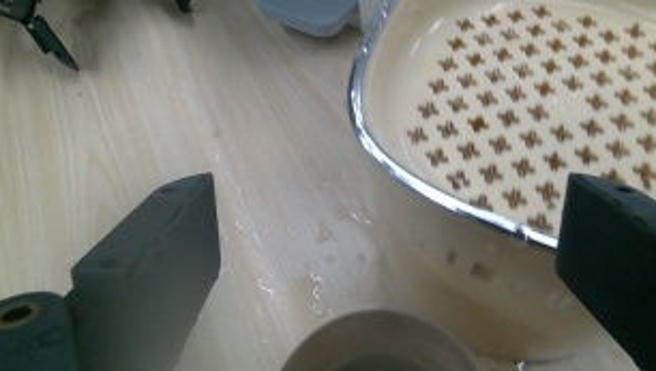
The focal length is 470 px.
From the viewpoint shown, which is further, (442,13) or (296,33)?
(296,33)

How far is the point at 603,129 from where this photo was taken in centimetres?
15.8

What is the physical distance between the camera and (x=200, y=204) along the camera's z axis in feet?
0.29

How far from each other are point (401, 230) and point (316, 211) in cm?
11.3

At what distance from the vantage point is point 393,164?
0.422 feet

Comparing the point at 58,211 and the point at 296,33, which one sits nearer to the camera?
the point at 58,211

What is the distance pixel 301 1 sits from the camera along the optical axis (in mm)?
324

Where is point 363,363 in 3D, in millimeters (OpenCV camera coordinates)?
(14, 71, 188)

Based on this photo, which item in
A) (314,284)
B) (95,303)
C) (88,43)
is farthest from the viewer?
(88,43)

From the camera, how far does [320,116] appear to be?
0.31 m

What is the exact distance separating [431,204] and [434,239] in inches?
0.89

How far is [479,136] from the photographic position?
16.2cm

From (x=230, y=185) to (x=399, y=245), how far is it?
0.14 meters

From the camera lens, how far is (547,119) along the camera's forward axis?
162 millimetres

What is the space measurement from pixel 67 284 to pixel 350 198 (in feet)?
0.53

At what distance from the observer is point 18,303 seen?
0.212ft

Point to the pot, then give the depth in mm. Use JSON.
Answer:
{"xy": [579, 97], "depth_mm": 166}

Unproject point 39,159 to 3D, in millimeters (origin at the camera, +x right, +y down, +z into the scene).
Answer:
(-187, -17, 309)
